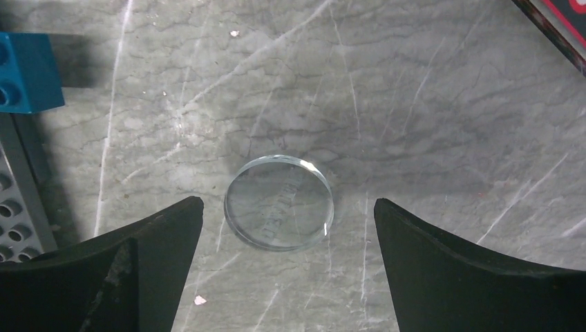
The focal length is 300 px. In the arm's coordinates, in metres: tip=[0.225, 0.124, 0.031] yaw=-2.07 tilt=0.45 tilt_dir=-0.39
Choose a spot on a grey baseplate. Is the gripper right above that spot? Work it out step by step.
Grey baseplate: pixel (27, 240)
Where the gripper would land: (291, 179)
Error right in the picture ≈ -0.149 m
Error up in the picture ≈ -0.030 m
Picture right, in the arm's axes = (cos(yaw), sin(yaw)) = (cos(-2.07), sin(-2.07)) = (-0.479, -0.878)
Picture up, in the arm's axes = (-sin(yaw), cos(yaw)) = (0.878, -0.479)
Move = error right × picture right + error up × picture up = -0.149 × (-0.479, -0.878) + (-0.030) × (0.878, -0.479) = (0.045, 0.145) m
New position = tip + move = (0.225, 0.124) + (0.045, 0.145) = (0.270, 0.269) m
Length of the move = √(0.045² + 0.145²) = 0.152 m
Lined up (within 0.02 m)? 0.152 ≥ 0.02, so no
